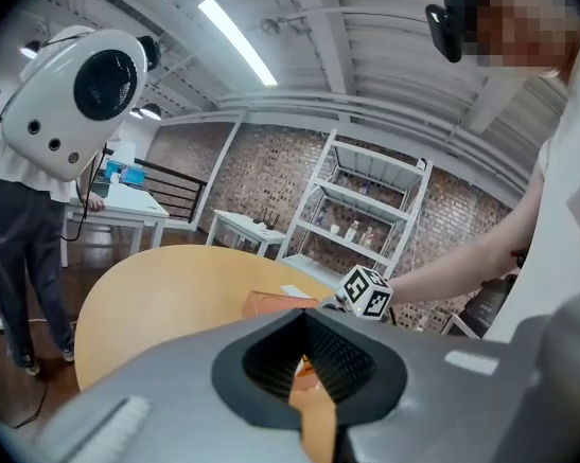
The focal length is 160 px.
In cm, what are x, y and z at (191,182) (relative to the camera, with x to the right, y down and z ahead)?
(-187.0, -91.9, 271.8)

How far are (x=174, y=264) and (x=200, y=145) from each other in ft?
11.392

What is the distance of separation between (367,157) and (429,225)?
3.706 ft

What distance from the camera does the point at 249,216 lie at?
2.384 meters

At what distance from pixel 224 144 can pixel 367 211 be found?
2.746m

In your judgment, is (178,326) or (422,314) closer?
(178,326)

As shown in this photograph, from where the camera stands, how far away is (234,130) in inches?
100.99

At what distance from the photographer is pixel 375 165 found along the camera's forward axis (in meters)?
1.398

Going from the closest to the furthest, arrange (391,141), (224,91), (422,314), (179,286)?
(179,286), (422,314), (391,141), (224,91)

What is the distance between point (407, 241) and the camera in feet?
5.237

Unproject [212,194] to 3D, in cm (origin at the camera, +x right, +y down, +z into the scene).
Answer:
(-139.7, -66.7, 271.0)

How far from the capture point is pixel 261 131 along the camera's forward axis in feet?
7.910

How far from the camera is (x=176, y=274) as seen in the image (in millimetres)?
466

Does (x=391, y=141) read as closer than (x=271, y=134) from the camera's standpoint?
Yes

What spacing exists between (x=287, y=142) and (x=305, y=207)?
105.8 centimetres

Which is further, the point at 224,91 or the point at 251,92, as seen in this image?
the point at 224,91

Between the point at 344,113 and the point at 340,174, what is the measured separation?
2.610ft

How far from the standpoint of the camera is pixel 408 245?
158.9 cm

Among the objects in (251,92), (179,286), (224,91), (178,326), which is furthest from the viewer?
(224,91)

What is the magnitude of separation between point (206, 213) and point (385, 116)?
309.4cm

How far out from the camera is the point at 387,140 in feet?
5.652

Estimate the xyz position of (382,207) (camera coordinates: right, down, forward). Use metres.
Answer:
(0.767, -0.205, 1.207)

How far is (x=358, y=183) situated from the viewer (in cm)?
184.7
